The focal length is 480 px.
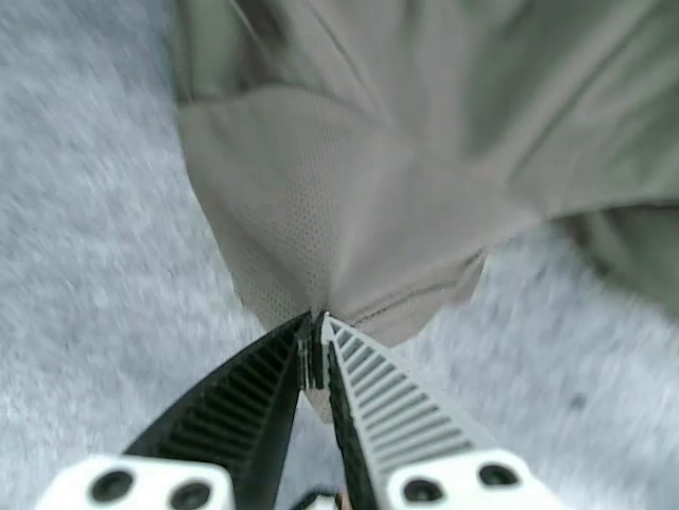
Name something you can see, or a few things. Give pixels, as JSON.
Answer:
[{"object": "shirt", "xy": [371, 181]}]

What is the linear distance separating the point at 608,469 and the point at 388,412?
25.3 cm

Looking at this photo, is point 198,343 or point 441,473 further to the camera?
point 198,343

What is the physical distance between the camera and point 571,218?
0.744 feet

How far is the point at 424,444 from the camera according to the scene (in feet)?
0.270

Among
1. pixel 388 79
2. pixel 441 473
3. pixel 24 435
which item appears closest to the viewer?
pixel 441 473

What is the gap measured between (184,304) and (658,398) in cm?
25.3

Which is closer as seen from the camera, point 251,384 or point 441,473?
point 441,473

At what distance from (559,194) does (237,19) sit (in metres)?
0.158

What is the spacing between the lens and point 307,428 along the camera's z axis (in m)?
0.265

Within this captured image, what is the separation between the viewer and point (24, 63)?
0.210 metres

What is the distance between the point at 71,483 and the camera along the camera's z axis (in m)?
0.069

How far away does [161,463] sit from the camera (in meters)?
0.074

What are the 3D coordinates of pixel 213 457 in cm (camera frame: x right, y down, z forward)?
(-2.0, 3.5, 8.2)

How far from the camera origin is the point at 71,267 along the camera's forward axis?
239 millimetres

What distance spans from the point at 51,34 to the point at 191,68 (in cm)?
6.3

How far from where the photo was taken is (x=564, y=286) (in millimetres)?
237

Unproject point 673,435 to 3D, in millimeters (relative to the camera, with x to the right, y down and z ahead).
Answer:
(189, 102, 265)
